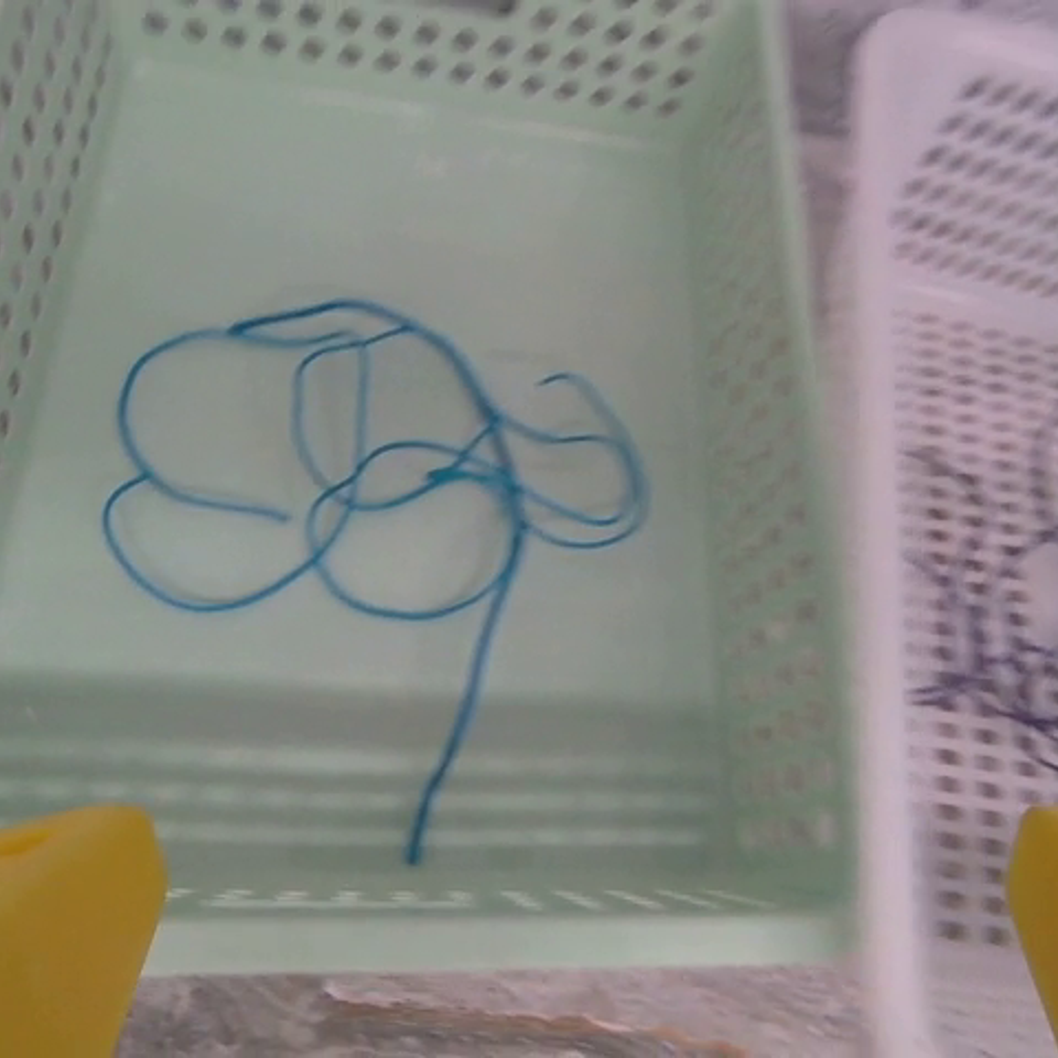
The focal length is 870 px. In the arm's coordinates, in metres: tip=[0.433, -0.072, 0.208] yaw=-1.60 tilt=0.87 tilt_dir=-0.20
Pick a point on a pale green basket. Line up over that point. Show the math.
Pale green basket: at (759, 441)
Going straight down, the gripper lands at: (470, 885)
Offset right in the image ≈ 0.088 m
Offset up in the image ≈ 0.137 m
Image right, in the arm's axes = (cos(yaw), sin(yaw)) = (cos(-1.60), sin(-1.60)) = (-0.029, -1.000)
Image up, in the arm's axes = (-sin(yaw), cos(yaw)) = (1.000, -0.029)
Move = offset right × image right + offset up × image up = 0.088 × (-0.029, -1.000) + 0.137 × (1.000, -0.029) = (0.134, -0.092) m
Target = tip + move = (0.433, -0.072) + (0.134, -0.092) = (0.567, -0.164) m
Distance to move = √(0.134² + (-0.092)²) = 0.163 m
Lined up before the move (within 0.02 m)? 0.163 ≥ 0.02, so no
